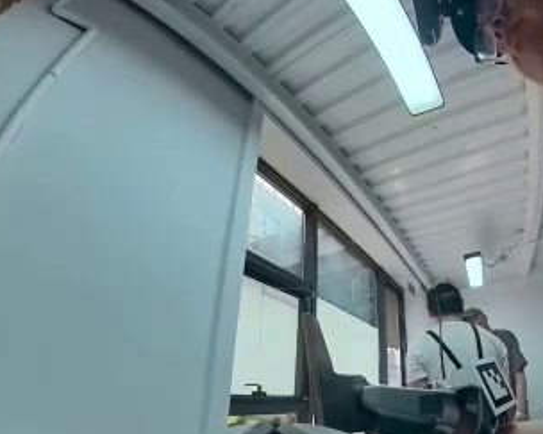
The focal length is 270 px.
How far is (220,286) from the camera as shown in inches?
42.23

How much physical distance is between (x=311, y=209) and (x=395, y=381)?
8.616 feet

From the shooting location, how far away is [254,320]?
1.592 m

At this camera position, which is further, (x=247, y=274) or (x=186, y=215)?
(x=247, y=274)

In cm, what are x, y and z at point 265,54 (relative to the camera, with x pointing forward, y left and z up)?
(173.0, 3.8, 106.6)

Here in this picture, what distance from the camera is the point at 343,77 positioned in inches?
71.77

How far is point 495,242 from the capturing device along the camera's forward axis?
304.8 cm

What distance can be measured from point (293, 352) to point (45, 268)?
1.620 meters

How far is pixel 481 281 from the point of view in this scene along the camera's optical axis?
3133mm

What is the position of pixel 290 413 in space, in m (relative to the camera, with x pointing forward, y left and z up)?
(1.436, -0.129, -1.263)

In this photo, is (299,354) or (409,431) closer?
(409,431)

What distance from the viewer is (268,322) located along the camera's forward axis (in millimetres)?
1680

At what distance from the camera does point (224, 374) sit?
2.911 feet

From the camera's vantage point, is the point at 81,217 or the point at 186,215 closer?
the point at 81,217

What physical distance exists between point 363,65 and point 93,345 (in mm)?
2080

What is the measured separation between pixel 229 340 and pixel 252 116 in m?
1.301

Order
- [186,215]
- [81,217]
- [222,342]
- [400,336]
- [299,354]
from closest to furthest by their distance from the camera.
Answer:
[81,217] < [222,342] < [186,215] < [299,354] < [400,336]

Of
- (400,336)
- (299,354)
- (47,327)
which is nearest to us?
(47,327)

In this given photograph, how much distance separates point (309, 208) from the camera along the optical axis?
2483 mm

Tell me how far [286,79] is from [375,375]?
10.032 feet

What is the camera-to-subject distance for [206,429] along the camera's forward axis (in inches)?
29.42

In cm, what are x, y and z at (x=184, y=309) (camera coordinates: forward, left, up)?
(92.2, 32.3, -33.2)

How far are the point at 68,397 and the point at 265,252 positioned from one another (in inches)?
57.88
